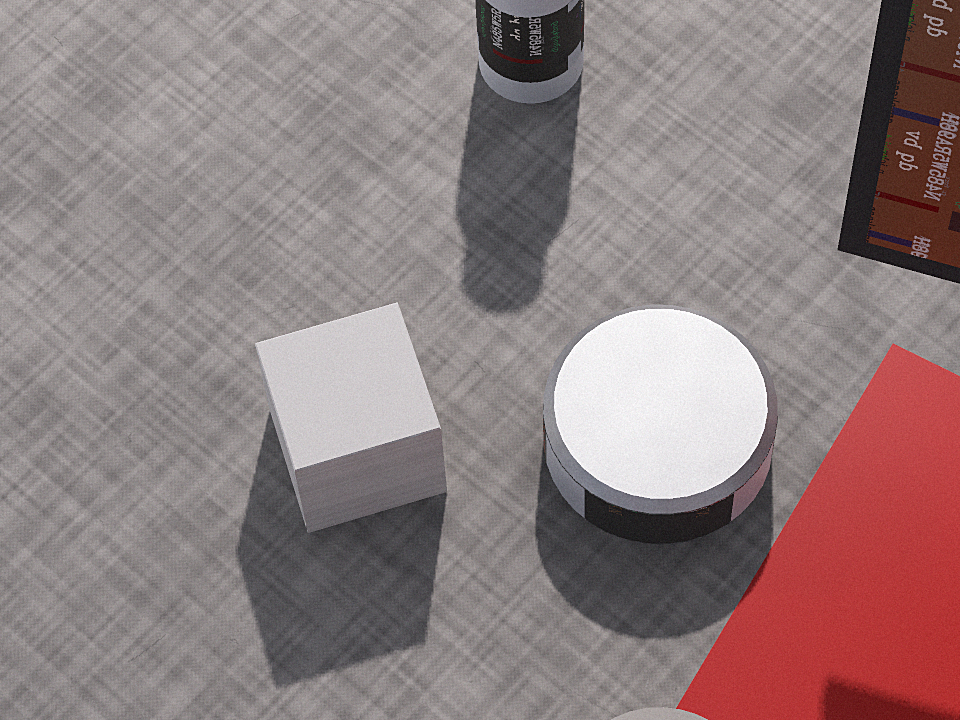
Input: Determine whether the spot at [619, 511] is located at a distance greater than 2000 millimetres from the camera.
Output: No
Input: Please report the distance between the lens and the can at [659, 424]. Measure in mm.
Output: 952
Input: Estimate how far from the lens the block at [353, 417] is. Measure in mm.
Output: 936
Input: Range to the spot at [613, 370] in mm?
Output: 963
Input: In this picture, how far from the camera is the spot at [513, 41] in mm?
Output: 1023
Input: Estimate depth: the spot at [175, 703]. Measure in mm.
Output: 946
